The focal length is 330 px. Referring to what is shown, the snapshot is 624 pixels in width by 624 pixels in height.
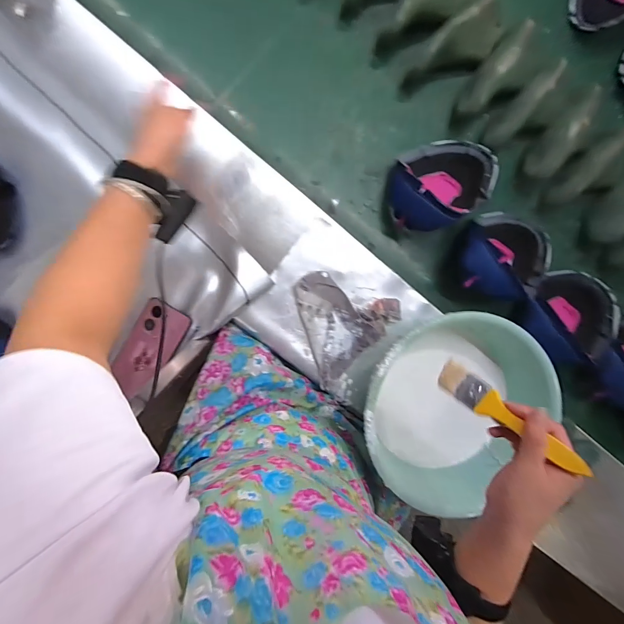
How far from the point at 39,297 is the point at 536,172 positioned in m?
0.757

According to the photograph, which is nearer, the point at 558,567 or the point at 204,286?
the point at 204,286

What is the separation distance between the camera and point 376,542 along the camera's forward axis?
0.249m

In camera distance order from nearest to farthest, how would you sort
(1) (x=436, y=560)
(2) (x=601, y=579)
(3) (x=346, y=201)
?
(1) (x=436, y=560)
(3) (x=346, y=201)
(2) (x=601, y=579)

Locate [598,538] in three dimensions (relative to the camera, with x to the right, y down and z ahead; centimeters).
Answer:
(65.7, 51.9, 75.4)

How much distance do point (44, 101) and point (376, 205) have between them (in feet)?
1.827

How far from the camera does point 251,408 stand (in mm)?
505

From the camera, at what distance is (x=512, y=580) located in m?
0.324

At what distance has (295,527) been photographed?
22.1 centimetres

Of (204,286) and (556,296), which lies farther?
(556,296)

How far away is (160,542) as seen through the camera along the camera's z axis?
0.152m

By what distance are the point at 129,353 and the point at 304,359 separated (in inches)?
11.25

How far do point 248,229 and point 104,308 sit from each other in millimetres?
300

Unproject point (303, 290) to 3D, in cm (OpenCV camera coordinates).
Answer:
(-1.5, -3.7, 56.8)

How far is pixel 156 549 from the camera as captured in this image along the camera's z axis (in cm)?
14.9

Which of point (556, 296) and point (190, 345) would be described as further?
point (556, 296)

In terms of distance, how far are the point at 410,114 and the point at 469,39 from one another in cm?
13.2

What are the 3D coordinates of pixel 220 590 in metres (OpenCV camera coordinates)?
(-0.042, 0.128, 0.151)

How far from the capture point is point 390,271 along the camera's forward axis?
1.930ft

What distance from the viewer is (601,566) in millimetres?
763

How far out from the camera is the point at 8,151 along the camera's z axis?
0.484 metres

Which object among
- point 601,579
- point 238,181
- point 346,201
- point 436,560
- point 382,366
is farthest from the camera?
point 601,579

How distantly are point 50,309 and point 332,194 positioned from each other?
465mm
